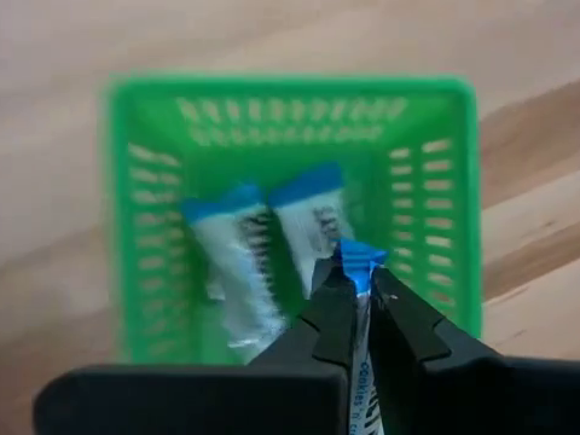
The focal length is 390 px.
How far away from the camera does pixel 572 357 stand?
199 millimetres

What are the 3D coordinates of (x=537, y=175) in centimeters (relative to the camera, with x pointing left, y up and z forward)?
(-12.7, 2.2, 19.0)

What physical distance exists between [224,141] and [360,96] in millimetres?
63

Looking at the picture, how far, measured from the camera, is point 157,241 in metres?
0.14

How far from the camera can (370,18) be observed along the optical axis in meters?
0.18

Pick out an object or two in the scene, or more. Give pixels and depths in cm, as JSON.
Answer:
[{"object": "green basket", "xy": [154, 243], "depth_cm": 13.3}, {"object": "blue-and-white candy", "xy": [360, 256], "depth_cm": 10.5}]

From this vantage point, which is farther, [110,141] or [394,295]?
[110,141]

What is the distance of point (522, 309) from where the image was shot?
0.19 m

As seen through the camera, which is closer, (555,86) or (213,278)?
(213,278)

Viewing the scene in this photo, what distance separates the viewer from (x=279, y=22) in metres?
0.17

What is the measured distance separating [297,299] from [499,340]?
0.363 ft

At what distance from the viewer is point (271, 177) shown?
17.0cm

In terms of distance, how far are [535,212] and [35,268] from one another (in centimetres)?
23.2

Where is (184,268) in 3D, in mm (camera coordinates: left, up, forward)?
(42, -20, 160)

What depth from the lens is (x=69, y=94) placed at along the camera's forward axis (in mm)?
164

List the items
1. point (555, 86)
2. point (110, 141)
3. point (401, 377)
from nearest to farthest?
point (401, 377) < point (110, 141) < point (555, 86)

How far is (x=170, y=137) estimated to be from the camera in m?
0.15

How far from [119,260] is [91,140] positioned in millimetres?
74
